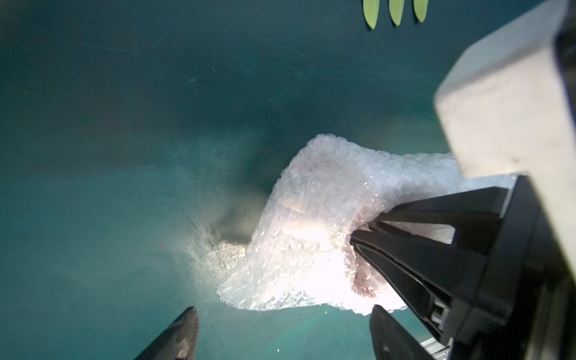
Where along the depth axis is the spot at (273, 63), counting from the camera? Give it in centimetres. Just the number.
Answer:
16
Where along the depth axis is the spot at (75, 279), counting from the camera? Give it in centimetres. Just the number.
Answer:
16
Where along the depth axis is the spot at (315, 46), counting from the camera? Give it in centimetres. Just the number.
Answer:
16
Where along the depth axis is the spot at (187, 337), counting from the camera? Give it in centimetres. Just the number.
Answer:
8
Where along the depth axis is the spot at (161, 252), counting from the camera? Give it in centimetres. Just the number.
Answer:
17
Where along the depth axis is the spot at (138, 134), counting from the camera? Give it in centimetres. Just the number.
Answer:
14
